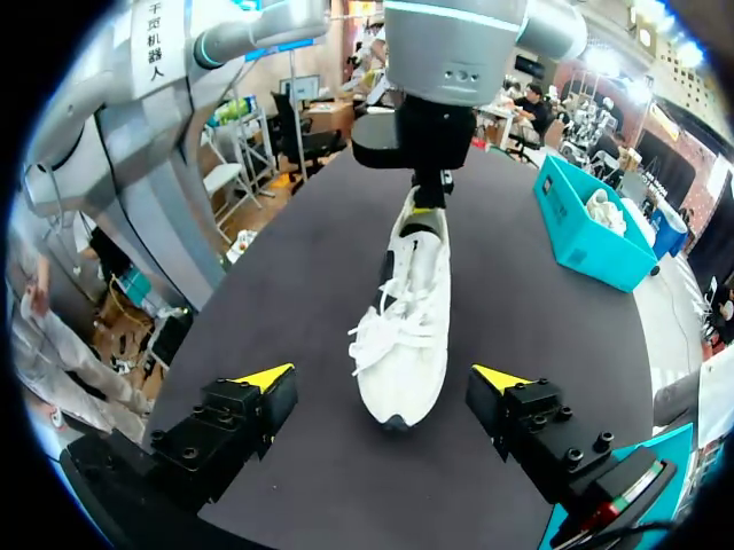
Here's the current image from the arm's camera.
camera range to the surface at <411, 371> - 0.228 m
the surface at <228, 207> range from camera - 1.716 m
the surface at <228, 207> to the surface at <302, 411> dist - 2.066 m
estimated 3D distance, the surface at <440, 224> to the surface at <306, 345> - 0.243 m
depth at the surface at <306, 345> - 0.324 m
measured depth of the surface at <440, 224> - 0.277 m
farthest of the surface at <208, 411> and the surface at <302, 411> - the surface at <302, 411>
